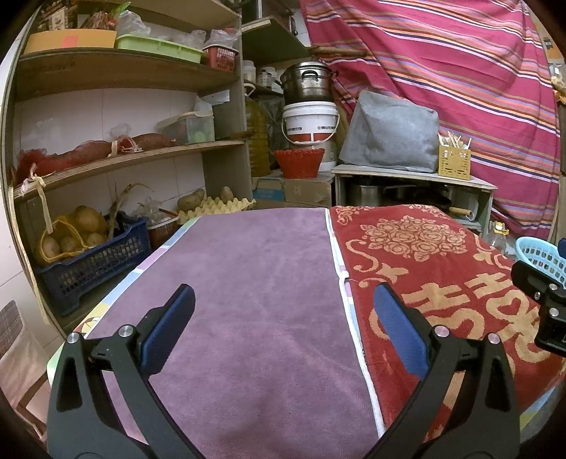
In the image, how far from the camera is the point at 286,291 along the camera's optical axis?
27.6 cm

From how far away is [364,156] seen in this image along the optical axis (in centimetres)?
99.0

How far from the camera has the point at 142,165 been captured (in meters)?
0.678

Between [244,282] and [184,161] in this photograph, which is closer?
[244,282]

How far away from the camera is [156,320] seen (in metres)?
0.074

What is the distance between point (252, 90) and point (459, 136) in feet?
3.783

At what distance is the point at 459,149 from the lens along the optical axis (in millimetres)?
643

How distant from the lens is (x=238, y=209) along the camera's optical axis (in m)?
0.832

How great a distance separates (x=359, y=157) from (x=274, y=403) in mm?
1074

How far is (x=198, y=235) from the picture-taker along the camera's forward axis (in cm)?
47.6

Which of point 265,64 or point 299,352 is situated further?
point 265,64

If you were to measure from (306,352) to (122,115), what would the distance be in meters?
0.860

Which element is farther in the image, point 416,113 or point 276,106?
point 276,106

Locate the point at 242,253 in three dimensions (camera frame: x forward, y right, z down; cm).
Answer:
(38.6, -7.3, 5.1)

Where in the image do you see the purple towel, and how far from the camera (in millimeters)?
[255, 282], 297 millimeters

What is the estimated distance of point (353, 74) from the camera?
3.285 feet

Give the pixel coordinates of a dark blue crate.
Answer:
(92, 257)

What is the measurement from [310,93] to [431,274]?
1.008m

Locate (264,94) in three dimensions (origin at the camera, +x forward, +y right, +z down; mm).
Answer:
(1120, -107, -771)
